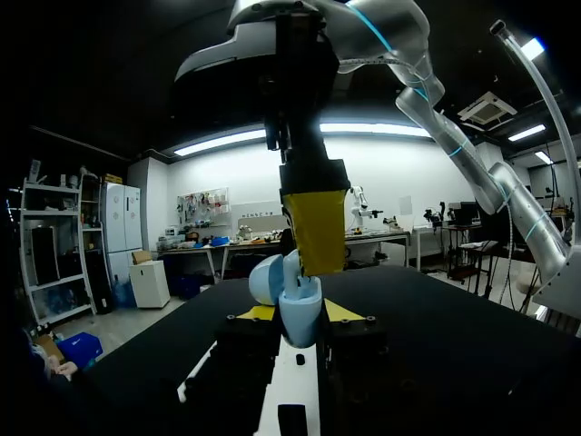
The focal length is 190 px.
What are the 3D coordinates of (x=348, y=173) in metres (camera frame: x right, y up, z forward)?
(0.743, 0.921, 3.076)

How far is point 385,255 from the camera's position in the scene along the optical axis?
284.3cm

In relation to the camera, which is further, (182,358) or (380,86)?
(380,86)

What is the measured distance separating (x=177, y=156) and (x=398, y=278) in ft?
13.892

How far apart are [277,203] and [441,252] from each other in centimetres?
321.5

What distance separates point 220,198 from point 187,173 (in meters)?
1.014

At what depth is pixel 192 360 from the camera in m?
0.196

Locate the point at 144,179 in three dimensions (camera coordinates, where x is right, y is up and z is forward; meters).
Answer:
(-2.960, 0.919, 2.566)

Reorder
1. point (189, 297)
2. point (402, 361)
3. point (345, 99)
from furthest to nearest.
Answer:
point (345, 99) > point (189, 297) > point (402, 361)

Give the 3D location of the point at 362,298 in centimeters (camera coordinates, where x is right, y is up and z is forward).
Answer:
(13.8, -16.3, 41.4)

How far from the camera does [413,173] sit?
3.042 m

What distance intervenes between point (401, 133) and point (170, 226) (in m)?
4.871

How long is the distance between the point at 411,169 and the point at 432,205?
2.589 feet

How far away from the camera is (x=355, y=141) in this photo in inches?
122.33

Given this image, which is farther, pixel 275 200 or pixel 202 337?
pixel 275 200

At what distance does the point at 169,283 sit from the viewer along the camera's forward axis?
236.8cm

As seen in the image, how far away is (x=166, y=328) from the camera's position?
10.83 inches

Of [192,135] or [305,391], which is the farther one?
[192,135]

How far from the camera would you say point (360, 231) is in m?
2.507

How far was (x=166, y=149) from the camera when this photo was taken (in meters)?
2.760

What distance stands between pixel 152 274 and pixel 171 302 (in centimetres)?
56.1

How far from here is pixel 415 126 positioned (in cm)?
254.3

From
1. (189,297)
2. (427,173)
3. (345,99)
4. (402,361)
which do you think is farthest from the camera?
(427,173)
